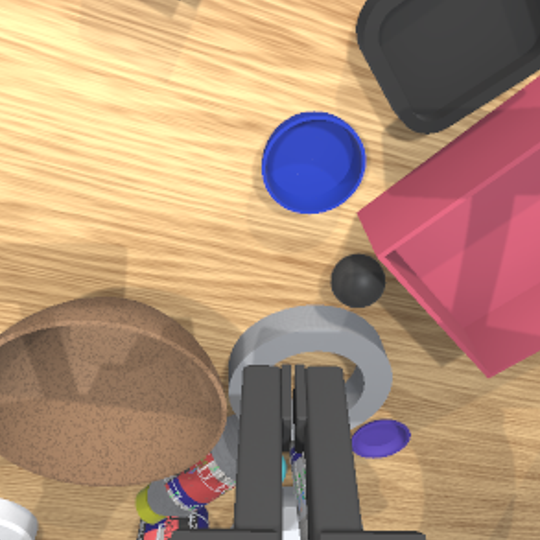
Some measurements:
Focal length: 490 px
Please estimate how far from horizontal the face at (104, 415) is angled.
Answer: 54°
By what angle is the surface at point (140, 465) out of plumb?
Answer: 15°
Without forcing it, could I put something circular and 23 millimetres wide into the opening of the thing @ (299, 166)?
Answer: yes
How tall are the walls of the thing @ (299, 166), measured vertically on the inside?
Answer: 14 millimetres
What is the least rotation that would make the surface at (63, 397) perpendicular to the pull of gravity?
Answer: 53°
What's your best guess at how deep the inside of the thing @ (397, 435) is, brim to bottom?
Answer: 6 millimetres
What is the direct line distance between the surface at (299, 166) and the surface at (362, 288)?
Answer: 78 millimetres
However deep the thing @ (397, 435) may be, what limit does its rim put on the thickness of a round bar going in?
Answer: 44 millimetres
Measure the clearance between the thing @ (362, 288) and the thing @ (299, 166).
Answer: 37 millimetres
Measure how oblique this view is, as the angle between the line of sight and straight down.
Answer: 36°
